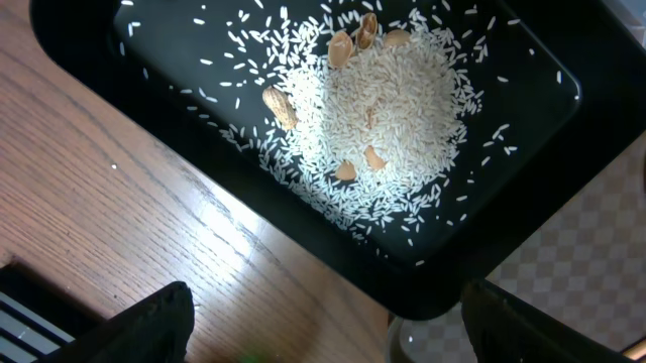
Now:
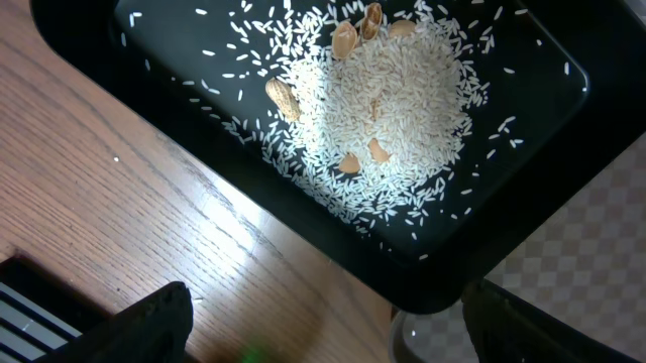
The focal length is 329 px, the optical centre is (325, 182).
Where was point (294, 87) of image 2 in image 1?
[290, 95]
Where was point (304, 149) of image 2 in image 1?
[301, 157]
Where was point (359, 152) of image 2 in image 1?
[355, 159]
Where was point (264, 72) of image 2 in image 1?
[261, 80]
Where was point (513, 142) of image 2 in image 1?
[507, 149]
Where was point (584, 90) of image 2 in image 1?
[577, 98]
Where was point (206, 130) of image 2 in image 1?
[203, 138]
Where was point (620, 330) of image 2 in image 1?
[615, 335]
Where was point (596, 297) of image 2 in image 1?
[591, 303]
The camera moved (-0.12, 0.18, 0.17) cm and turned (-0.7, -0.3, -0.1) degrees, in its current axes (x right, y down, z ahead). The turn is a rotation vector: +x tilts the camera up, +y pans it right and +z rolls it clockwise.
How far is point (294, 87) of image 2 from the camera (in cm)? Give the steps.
Match in image 1: (290, 95)
Lens distortion: small
Without the rotation = (290, 95) rotated by (0.7, 0.3, 0.1) degrees = (292, 91)
Shift in y = 91 - 87 = 4 px, too small to triangulate
Depth ≈ 19.6 cm
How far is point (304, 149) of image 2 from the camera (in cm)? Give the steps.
Match in image 1: (301, 157)
Lens distortion: small
Without the rotation = (301, 157) rotated by (0.7, 0.3, 0.1) degrees = (303, 153)
Shift in y = 153 - 149 = 4 px, too small to triangulate
Depth ≈ 20.8 cm
